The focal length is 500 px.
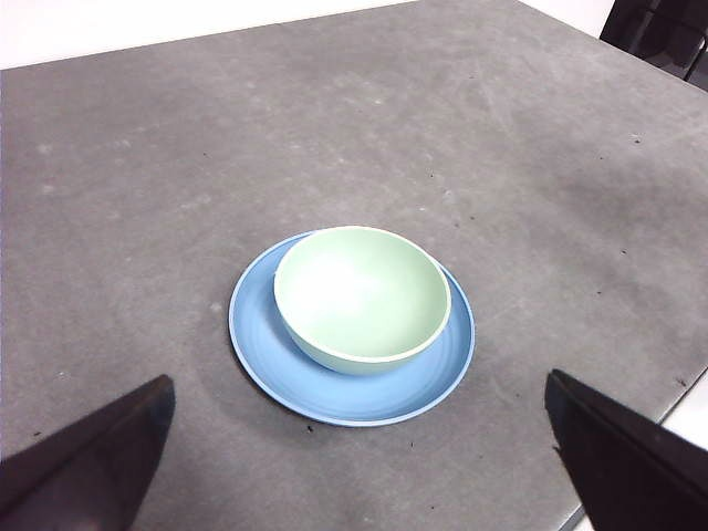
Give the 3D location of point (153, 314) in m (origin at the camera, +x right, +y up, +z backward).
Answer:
(-0.174, -0.041, -0.419)

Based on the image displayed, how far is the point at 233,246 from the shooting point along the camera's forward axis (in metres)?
0.485

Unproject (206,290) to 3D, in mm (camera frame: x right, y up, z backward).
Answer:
(-138, -22, -445)

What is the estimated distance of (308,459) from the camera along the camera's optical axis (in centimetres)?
35.1

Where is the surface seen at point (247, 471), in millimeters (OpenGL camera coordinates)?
(-77, -139, -340)

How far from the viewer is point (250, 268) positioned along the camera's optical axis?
0.438 meters

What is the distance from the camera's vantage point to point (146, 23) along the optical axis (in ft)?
2.396

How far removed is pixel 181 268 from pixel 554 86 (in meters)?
0.659

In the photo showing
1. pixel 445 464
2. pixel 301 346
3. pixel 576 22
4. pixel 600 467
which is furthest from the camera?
pixel 576 22

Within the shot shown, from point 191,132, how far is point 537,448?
50.3cm

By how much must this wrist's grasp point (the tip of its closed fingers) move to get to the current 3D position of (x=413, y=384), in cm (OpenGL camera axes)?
(3.9, -6.3, -27.0)

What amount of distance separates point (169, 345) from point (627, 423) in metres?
0.370

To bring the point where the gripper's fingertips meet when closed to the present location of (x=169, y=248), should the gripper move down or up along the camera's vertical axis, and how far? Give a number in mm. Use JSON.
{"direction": "up", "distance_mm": 46}

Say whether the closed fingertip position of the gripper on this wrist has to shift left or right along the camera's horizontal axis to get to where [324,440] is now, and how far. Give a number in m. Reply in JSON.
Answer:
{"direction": "left", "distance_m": 0.028}

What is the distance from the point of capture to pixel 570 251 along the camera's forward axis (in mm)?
537

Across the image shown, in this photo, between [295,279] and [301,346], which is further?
[295,279]

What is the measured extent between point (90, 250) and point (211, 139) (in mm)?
208

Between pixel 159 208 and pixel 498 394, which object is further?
pixel 159 208

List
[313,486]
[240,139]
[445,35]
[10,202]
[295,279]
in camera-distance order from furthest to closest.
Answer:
[445,35]
[240,139]
[10,202]
[295,279]
[313,486]

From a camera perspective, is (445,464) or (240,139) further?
(240,139)

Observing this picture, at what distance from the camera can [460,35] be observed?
2.990 feet

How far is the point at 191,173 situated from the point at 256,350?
25.2 centimetres

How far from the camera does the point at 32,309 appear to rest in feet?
1.337

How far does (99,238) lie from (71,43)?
379mm

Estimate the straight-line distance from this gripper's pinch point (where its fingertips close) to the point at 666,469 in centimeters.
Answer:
6.4

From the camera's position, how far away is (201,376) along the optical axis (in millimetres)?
386

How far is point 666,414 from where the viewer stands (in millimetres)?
412
